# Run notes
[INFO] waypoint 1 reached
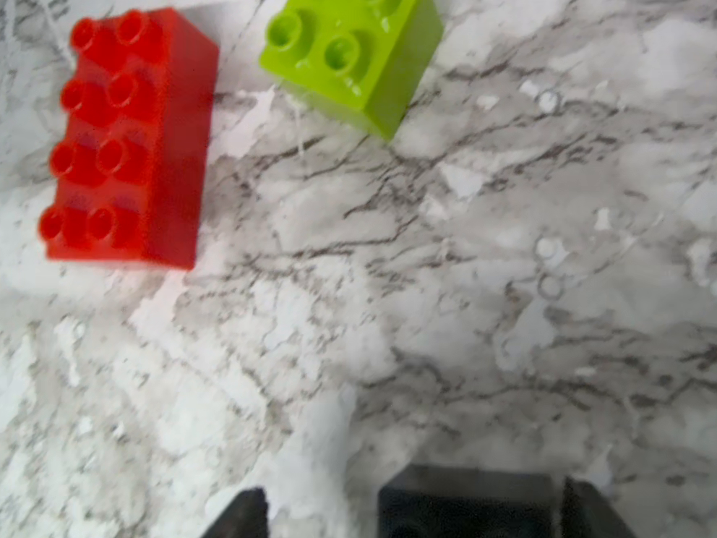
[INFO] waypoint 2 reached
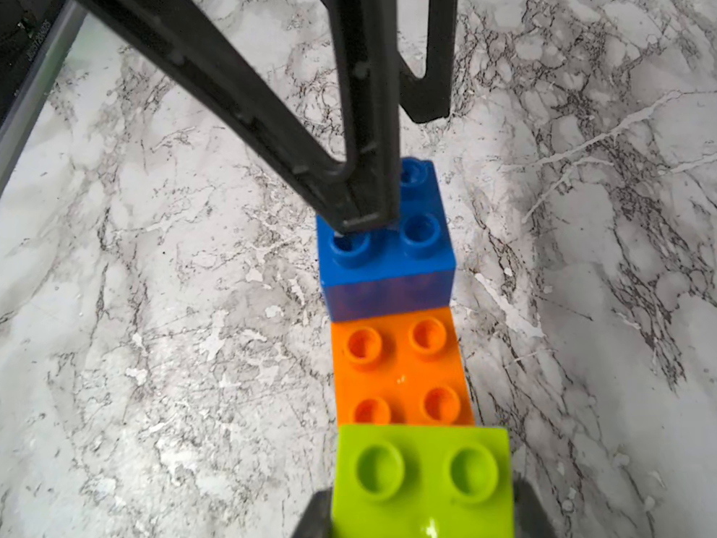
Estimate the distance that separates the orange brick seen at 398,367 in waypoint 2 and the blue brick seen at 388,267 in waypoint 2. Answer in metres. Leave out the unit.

0.023

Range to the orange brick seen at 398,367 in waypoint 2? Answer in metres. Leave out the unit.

0.117

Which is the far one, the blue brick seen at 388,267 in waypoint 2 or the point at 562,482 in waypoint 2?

point at 562,482 in waypoint 2

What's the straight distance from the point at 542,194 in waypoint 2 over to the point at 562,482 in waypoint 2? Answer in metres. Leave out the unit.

0.157

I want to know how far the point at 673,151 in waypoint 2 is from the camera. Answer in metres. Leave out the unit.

0.301

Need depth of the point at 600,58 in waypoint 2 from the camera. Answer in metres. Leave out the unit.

0.351

